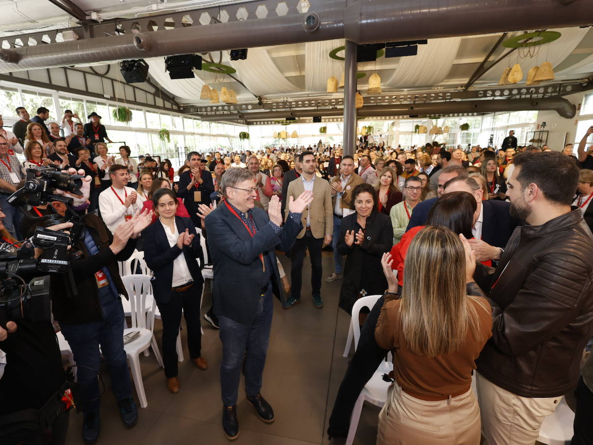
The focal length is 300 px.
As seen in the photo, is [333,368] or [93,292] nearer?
[93,292]

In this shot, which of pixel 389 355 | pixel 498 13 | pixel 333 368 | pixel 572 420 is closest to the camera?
pixel 572 420

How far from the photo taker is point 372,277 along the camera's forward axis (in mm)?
2621

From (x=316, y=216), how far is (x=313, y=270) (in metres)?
0.63

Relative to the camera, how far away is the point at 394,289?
1.37m

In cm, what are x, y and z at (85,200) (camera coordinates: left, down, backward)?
(235, -24, -322)

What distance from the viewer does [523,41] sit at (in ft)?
22.0

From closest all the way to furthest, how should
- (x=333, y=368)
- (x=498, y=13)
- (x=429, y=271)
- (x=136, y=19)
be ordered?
(x=429, y=271) → (x=333, y=368) → (x=498, y=13) → (x=136, y=19)

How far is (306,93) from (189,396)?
652 inches

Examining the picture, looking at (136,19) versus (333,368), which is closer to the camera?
(333,368)

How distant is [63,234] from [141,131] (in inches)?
595

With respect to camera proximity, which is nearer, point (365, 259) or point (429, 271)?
point (429, 271)

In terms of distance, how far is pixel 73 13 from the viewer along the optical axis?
547cm

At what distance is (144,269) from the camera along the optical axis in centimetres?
306

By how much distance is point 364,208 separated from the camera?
2.74 m

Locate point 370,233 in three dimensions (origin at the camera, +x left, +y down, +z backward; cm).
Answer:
(-65, 10, -271)

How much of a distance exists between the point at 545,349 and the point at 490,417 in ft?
1.40

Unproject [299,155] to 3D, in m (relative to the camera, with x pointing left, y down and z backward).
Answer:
(-0.04, -1.09, -4.85)

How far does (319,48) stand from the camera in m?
8.91

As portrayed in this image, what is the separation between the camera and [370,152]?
10.3 m

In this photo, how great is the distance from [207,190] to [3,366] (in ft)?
12.2

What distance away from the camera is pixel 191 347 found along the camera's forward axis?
2506 mm

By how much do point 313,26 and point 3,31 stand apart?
23.2ft
